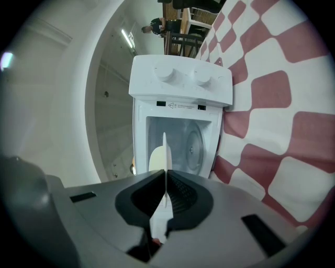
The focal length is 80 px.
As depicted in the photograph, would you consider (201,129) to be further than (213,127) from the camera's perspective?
Yes

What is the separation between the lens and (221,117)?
0.194m

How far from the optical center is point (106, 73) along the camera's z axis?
77.31 inches

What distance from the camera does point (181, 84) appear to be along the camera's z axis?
0.477 ft

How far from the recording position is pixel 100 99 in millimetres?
2086

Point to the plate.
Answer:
[159,158]

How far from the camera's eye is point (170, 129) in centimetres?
45.8

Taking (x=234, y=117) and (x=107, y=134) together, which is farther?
(x=107, y=134)

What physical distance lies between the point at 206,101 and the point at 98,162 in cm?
179.6

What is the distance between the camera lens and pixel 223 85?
146 mm

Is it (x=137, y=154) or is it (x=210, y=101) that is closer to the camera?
(x=210, y=101)

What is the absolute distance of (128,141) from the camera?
4245 millimetres

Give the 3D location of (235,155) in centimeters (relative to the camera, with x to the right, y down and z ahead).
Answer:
(16.5, 5.9, 15.7)

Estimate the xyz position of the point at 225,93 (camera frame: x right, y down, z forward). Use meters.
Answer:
(0.133, -0.089, 0.150)

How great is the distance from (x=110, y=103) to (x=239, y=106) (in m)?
3.666

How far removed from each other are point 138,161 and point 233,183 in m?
0.259

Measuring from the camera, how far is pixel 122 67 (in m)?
2.738

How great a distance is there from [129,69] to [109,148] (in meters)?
4.025
